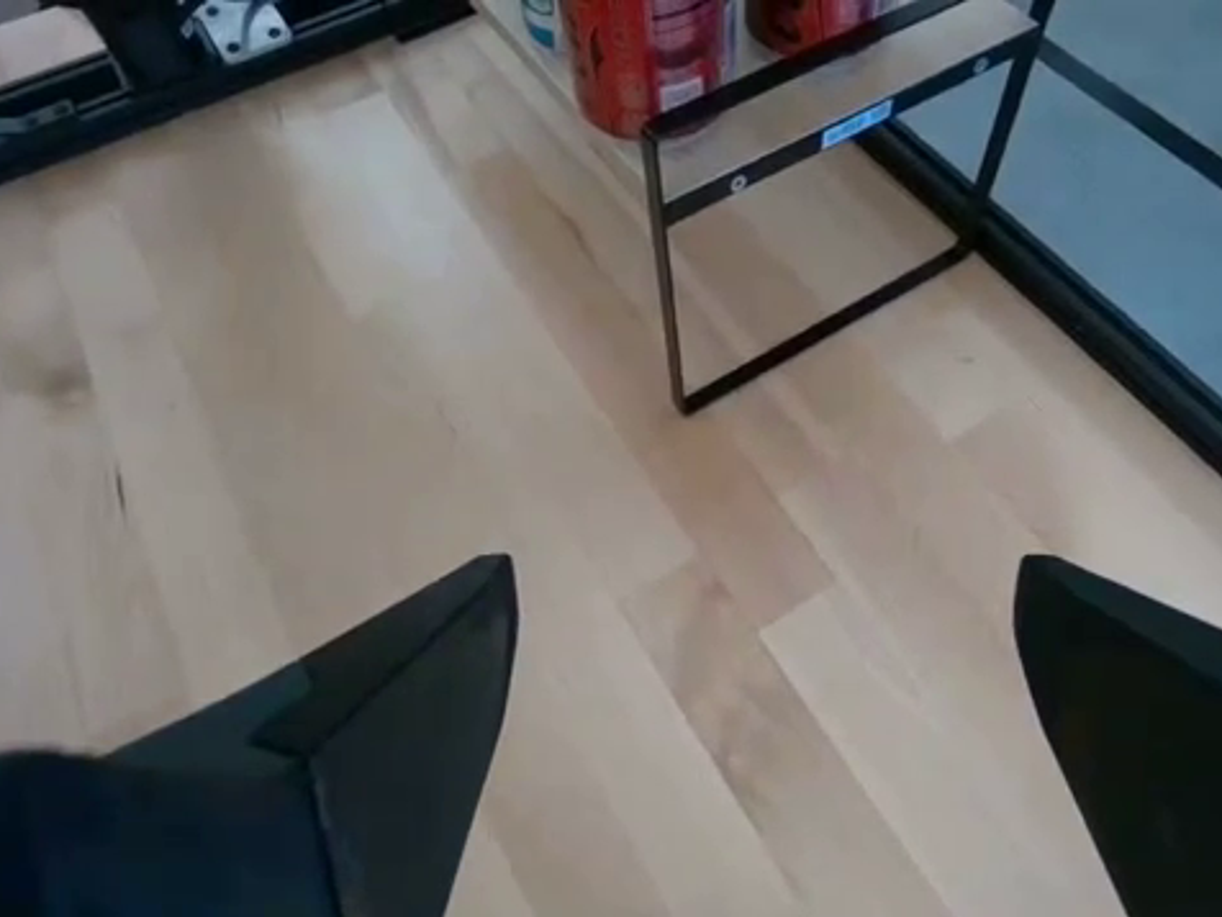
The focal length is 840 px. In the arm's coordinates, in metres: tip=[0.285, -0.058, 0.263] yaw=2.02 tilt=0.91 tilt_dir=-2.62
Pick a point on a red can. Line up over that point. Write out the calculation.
Red can: at (653, 55)
Going straight down, the gripper lands at: (779, 859)
Error right in the picture ≈ -0.034 m
Error up in the picture ≈ 0.240 m
Picture right, in the arm's axes = (cos(yaw), sin(yaw)) = (cos(2.02), sin(2.02)) = (-0.434, 0.901)
Picture up, in the arm's axes = (-sin(yaw), cos(yaw)) = (-0.901, -0.434)
Move = error right × picture right + error up × picture up = -0.034 × (-0.434, 0.901) + 0.240 × (-0.901, -0.434) = (-0.201, -0.135) m
Target = tip + move = (0.285, -0.058) + (-0.201, -0.135) = (0.084, -0.193) m
Length of the move = √((-0.201)² + (-0.135)²) = 0.242 m
Lined up already (within 0.02 m)? 0.242 ≥ 0.02, so no
